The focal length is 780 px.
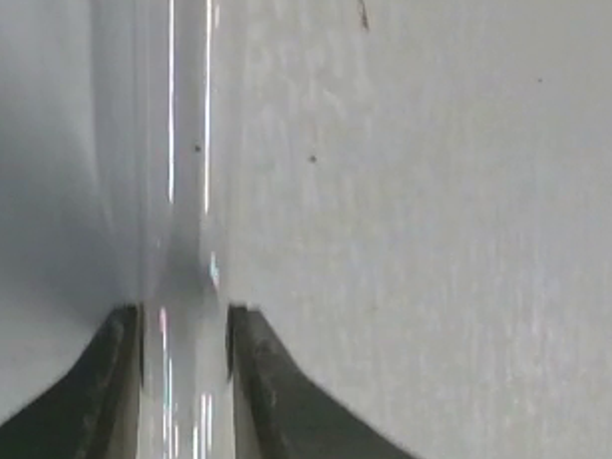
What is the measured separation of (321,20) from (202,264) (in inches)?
2.01

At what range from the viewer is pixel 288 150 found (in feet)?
0.49

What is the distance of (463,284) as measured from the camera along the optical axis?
182 millimetres

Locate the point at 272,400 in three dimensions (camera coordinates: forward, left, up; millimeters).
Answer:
(97, 4, -21)

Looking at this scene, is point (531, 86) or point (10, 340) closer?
point (10, 340)

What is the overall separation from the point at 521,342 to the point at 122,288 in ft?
0.34

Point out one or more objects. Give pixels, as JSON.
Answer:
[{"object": "clear glass test tube", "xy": [158, 16]}]

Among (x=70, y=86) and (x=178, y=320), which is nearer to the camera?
(x=70, y=86)

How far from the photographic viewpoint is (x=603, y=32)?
6.57 inches

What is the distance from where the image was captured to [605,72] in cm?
17.2

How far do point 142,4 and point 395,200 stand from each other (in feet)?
0.22

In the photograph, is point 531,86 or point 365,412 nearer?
point 531,86

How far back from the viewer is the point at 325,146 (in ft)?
0.50

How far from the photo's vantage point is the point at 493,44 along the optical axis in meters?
0.16

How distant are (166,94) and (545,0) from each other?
77 mm

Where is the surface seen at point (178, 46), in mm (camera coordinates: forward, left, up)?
(130, 22, 31)

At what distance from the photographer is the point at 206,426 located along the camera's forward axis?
0.17 metres

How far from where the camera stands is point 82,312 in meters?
0.14
